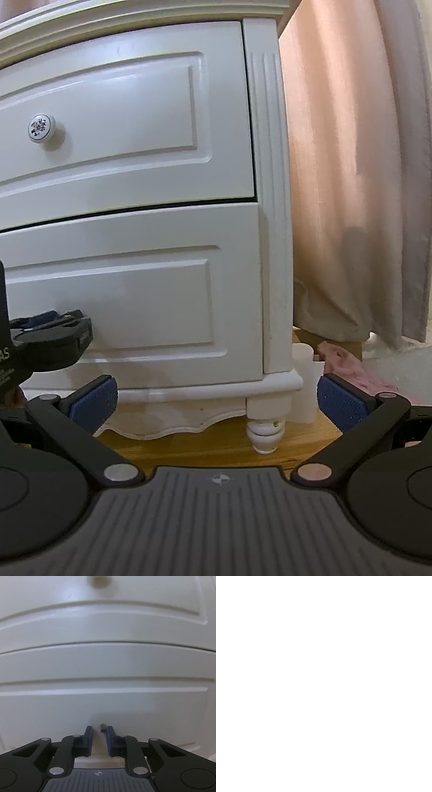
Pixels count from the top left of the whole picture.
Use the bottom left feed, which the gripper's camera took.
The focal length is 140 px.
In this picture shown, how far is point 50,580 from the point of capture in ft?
0.484

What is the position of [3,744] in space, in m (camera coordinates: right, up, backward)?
(-0.174, -0.098, -0.174)

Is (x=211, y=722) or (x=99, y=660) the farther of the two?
(x=211, y=722)

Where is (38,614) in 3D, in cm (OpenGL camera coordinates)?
(-9.0, 9.4, -15.7)

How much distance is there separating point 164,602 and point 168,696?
12.7 cm

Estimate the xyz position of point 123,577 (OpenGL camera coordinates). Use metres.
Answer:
(0.023, 0.142, -0.152)

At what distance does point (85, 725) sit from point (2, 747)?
6.21 inches

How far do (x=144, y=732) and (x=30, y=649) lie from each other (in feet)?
0.594

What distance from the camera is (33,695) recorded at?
0.163 meters

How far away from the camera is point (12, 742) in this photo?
173mm

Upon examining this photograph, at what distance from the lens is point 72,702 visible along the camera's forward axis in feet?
0.545

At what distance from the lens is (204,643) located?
172 mm

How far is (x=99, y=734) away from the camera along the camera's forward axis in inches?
6.83

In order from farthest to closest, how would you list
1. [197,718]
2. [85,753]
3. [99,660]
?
1. [197,718]
2. [99,660]
3. [85,753]

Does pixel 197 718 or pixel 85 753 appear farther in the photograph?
pixel 197 718

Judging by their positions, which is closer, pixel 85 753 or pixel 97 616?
pixel 85 753

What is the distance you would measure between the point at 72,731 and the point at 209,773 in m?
0.160

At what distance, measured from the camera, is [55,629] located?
0.531 ft

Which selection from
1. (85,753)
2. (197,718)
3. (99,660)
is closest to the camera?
(85,753)

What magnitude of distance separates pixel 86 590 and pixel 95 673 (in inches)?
4.30

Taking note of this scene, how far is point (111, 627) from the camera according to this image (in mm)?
165

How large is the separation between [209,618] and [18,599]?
286mm

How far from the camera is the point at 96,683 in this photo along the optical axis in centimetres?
16.4
